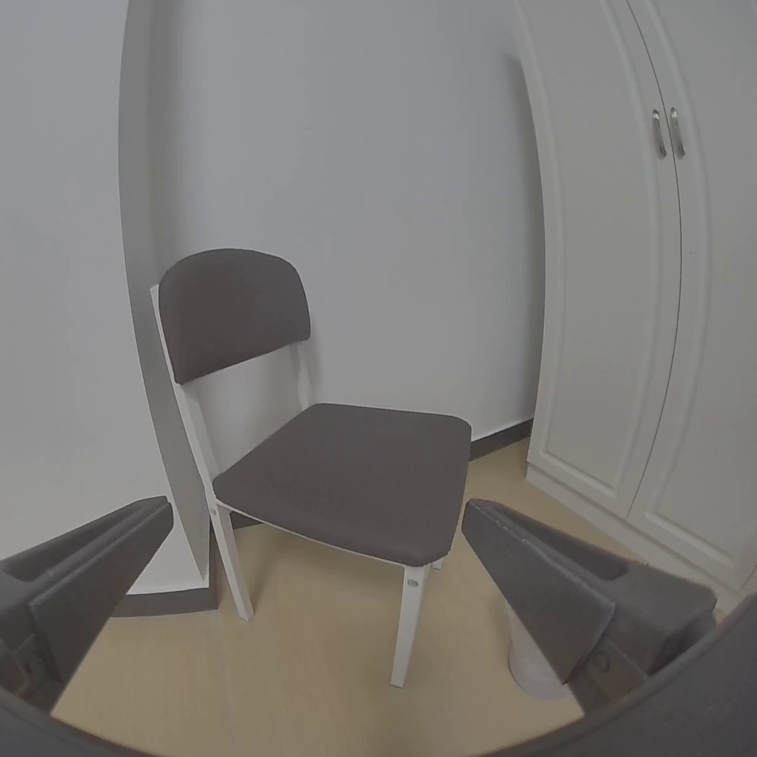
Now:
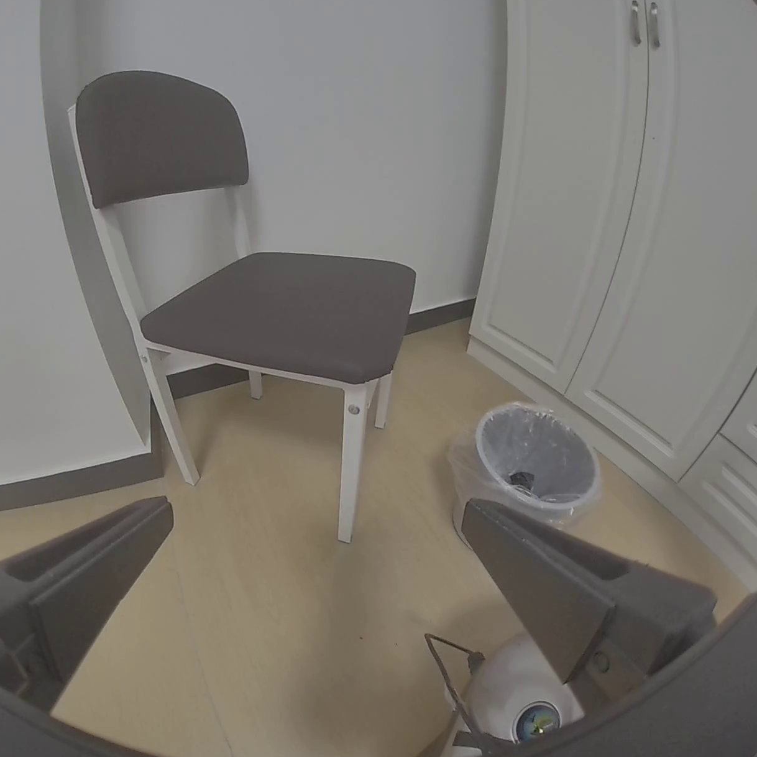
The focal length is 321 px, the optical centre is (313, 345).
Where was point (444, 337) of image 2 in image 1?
[502, 463]
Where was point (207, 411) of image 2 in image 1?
[263, 546]
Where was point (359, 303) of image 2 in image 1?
[417, 473]
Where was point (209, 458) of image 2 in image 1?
[263, 595]
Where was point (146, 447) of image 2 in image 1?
[205, 582]
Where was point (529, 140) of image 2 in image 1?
[570, 268]
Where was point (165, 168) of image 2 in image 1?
[238, 341]
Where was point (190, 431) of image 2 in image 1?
[247, 567]
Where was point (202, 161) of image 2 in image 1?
[270, 328]
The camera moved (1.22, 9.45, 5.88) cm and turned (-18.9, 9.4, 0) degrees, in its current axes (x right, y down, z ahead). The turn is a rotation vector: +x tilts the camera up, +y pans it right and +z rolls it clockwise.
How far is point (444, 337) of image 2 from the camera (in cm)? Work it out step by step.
Match in image 1: (502, 463)
Lens distortion: too large to triangulate
Depth by eye ≈ 123.6 cm
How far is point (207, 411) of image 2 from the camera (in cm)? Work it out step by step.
Match in image 1: (263, 546)
Lens distortion: too large to triangulate
Depth by eye ≈ 90.3 cm
